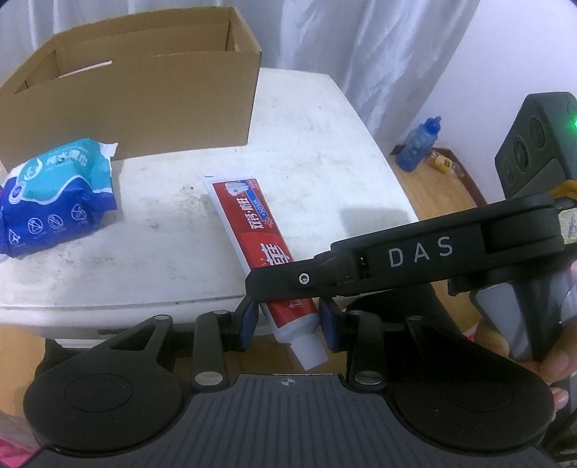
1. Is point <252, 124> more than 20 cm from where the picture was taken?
yep
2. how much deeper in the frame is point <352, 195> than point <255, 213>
8.8 cm
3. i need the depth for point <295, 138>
31.6 cm
